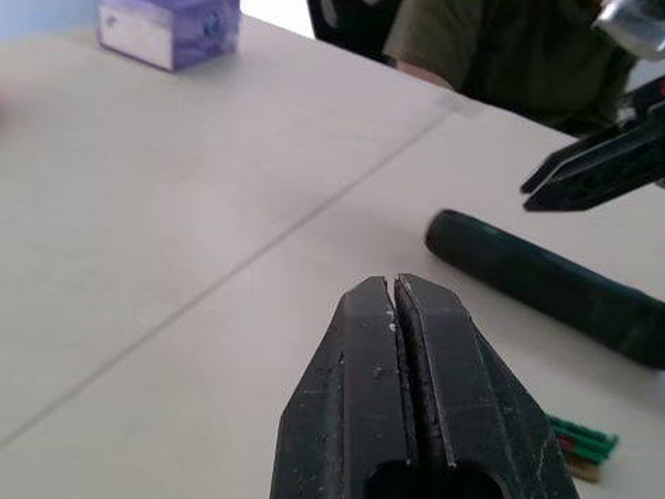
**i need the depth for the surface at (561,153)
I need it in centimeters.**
31.5cm

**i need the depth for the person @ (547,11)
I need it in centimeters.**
83.2cm

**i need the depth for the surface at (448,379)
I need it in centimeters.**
6.5cm

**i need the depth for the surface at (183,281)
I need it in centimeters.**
32.3cm

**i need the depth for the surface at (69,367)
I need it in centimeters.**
26.3cm

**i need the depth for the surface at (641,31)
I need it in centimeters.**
27.3cm

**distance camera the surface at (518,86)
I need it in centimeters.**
87.7cm

